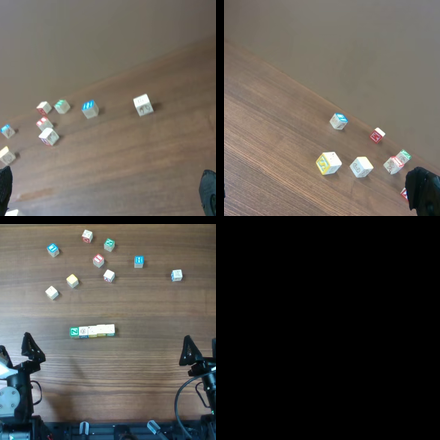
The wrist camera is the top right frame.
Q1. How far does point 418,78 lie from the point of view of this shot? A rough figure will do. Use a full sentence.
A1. Looking through the camera, point 418,78 is about 0.57 m away.

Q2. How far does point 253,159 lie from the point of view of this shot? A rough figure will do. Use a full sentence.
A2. Looking through the camera, point 253,159 is about 0.29 m away.

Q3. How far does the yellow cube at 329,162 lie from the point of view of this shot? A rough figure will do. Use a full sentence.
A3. Looking through the camera, the yellow cube at 329,162 is about 0.34 m away.

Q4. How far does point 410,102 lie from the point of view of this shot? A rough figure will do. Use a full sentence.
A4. Looking through the camera, point 410,102 is about 0.60 m away.

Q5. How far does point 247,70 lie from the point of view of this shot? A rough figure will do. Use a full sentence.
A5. Looking through the camera, point 247,70 is about 0.50 m away.

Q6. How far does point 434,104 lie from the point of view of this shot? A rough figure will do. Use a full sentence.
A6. Looking through the camera, point 434,104 is about 0.59 m away.

